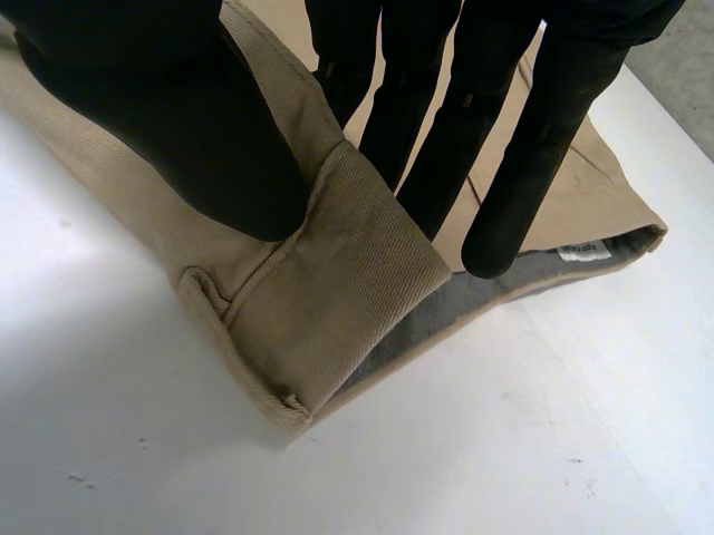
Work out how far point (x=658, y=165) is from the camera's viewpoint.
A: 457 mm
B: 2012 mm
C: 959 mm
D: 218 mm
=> A: 457 mm
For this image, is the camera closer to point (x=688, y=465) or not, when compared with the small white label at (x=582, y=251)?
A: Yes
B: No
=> A: Yes
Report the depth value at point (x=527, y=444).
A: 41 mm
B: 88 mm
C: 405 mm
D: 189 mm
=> D: 189 mm
